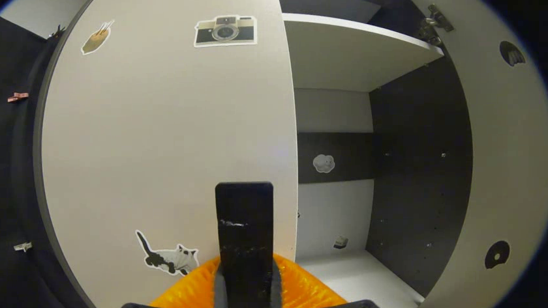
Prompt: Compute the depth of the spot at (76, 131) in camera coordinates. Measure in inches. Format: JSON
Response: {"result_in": 4.8}

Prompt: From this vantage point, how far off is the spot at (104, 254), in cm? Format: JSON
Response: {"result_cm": 12.5}

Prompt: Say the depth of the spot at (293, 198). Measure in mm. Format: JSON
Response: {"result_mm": 139}

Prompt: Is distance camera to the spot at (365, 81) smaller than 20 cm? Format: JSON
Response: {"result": false}

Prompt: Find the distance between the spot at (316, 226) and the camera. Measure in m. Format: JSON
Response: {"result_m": 0.451}

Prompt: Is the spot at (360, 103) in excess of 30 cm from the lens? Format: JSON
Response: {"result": true}

